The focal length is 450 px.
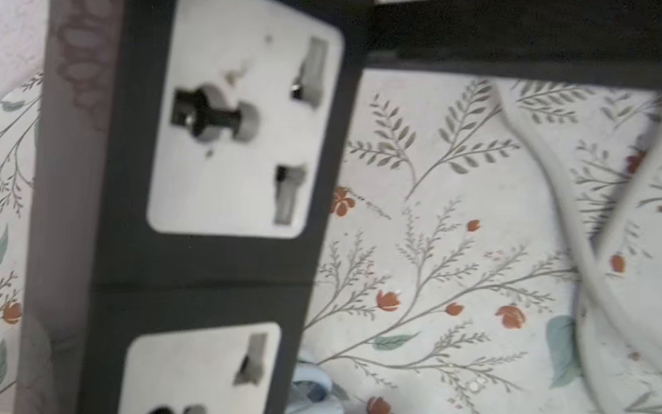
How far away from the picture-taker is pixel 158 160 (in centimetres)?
6.6

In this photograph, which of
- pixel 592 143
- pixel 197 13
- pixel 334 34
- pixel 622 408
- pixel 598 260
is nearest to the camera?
pixel 197 13

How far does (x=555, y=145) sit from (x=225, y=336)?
0.24 m

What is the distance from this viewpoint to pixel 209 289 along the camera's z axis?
3.00 inches

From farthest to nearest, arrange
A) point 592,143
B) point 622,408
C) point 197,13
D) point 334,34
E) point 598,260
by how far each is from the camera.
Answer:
point 592,143
point 598,260
point 622,408
point 334,34
point 197,13

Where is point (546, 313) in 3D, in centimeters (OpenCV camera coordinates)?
(9.4, 4.8, 24.8)

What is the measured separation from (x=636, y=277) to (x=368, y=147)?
0.13m

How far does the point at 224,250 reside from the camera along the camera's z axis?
77 mm

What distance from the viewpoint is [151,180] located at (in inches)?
2.57

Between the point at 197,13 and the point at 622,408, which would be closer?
the point at 197,13

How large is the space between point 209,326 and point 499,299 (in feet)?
0.66

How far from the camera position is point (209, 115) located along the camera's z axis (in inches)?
2.77

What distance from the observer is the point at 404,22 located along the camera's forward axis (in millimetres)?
89

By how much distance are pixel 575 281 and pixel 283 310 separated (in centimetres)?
20.2

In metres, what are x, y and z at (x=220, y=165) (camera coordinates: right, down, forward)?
(-0.018, -0.006, 0.074)

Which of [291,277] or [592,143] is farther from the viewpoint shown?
[592,143]

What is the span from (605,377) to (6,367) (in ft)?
1.05

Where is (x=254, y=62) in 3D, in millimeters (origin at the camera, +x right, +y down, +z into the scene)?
(-13, -22, 75)

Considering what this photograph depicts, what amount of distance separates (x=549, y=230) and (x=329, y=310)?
109mm

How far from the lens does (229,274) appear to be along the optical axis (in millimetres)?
79

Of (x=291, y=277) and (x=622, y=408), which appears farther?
(x=622, y=408)

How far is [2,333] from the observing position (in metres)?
0.25

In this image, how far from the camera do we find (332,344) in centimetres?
24.4
